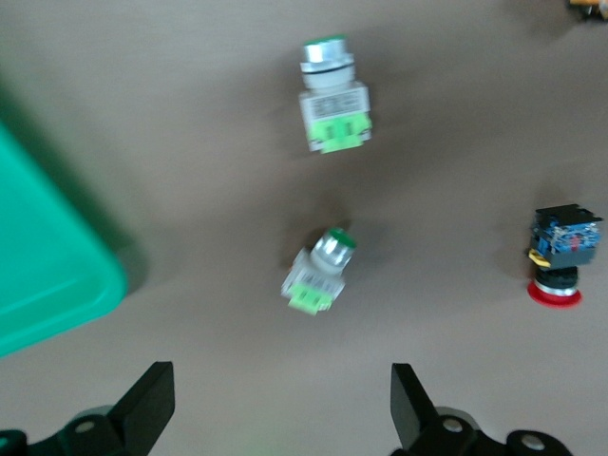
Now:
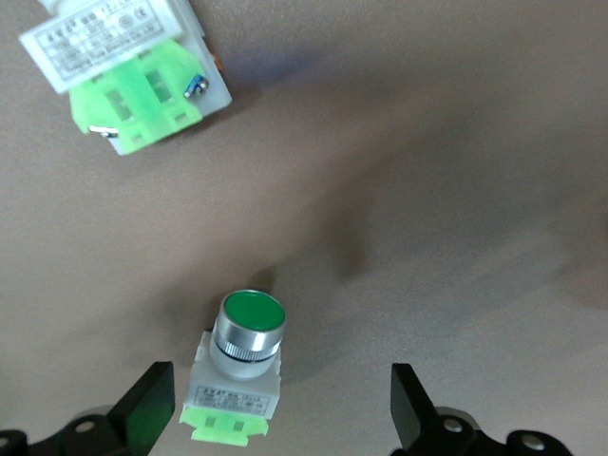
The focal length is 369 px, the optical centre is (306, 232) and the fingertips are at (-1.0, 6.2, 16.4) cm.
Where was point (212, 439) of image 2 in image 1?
[298, 308]
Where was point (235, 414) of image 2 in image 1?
[316, 293]
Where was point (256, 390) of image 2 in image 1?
[331, 281]
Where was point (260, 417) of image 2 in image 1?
[329, 298]
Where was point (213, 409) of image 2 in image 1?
[306, 288]
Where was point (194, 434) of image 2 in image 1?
[290, 303]
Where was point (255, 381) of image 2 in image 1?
[332, 276]
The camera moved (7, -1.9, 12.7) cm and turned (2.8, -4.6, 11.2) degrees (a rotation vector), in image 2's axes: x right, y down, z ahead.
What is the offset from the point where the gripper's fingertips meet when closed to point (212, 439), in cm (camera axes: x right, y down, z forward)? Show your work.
Match in image 1: (298, 308)
Lens distortion: small
Without the rotation = (298, 308) rotated by (-2.8, 4.6, -11.2) degrees = (344, 324)
Parallax in x = 344 - 212 = 132 px
Pixels from centre = 344 - 306 = 38 px
Depth = (focal length × move right - pixels from centre × move ahead) / parallax = (369 × 7 - 38 × 12.7) / 132 = (2583 - 482.6) / 132 = 2100.4 / 132 = 15.9 cm
Right of the camera = (x - centre x) × depth / focal length = (212 - 306) × 15.9 / 369 = -4.1 cm
Down from the camera = (y - centre y) × depth / focal length = (439 - 232) × 15.9 / 369 = 8.9 cm
From the fingertips = (right, down, depth) - fingertips = (-4.1, 8.9, 15.9) - (-1.0, 6.2, 16.4) = (-3.1, 2.7, -0.5) cm
Between the fingers? no
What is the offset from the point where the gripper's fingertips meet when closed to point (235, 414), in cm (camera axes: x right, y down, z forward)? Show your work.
Match in image 1: (316, 293)
Lens distortion: small
Without the rotation = (316, 293) rotated by (-2.8, 4.6, -11.2) degrees = (359, 306)
Parallax in x = 359 - 235 = 124 px
Pixels from centre = 359 - 306 = 53 px
Depth = (focal length × move right - pixels from centre × move ahead) / parallax = (369 × 7 - 53 × 12.7) / 124 = (2583 - 673.1) / 124 = 1909.9 / 124 = 15.4 cm
Right of the camera = (x - centre x) × depth / focal length = (235 - 306) × 15.4 / 369 = -3.0 cm
Down from the camera = (y - centre y) × depth / focal length = (414 - 232) × 15.4 / 369 = 7.6 cm
From the fingertips = (right, down, depth) - fingertips = (-3.0, 7.6, 15.4) - (-1.0, 6.2, 16.4) = (-2.0, 1.4, -1.0) cm
Between the fingers? maybe
